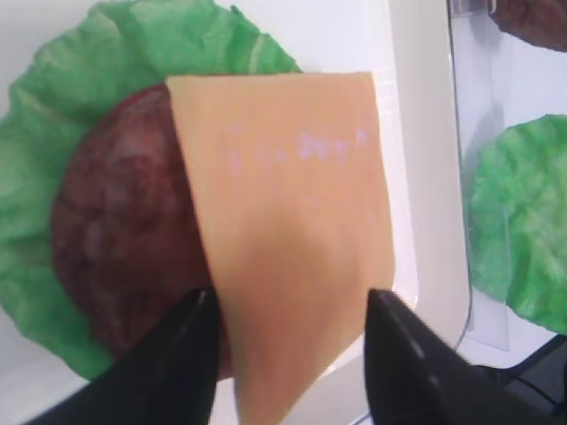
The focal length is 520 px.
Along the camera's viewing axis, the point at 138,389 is 0.078 m out.
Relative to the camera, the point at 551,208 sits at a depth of 0.265 m.
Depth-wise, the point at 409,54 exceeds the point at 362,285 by 0.065 m.
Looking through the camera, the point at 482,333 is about 0.287 m away.
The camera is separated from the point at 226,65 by 0.162 m.
